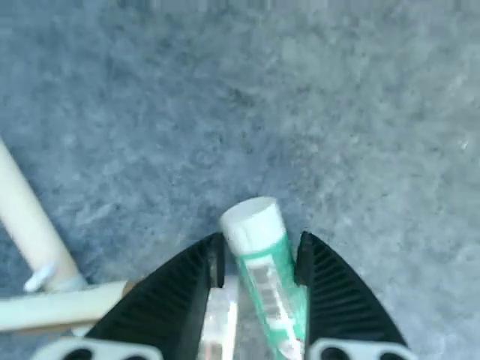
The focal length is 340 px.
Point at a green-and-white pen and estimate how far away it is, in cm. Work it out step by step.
Location: (259, 256)
Edge pixels: (247, 289), (293, 273)
Size in pixels = √((293 − 247)² + (289 − 273)²) = 49 px
True size ≈ 1.7 cm
Distance from the camera = focal length × true size / size in pixels = 340 × 1.7 / 49 = 11.8 cm
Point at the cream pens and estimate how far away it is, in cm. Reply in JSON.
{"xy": [30, 217], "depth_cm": 11.6}
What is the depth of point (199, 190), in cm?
12.4
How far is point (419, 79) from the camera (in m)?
0.12
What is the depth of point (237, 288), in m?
0.13
